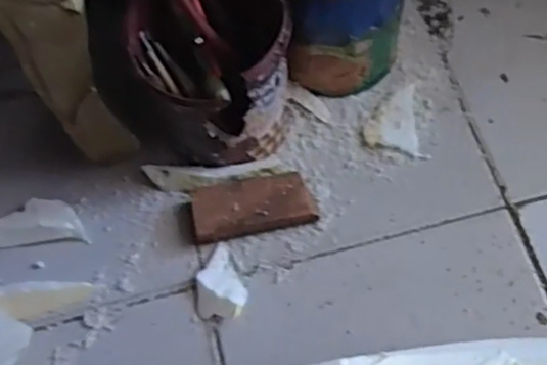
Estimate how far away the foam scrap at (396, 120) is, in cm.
72.7
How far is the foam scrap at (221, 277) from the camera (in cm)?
63.1
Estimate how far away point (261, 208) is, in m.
0.649
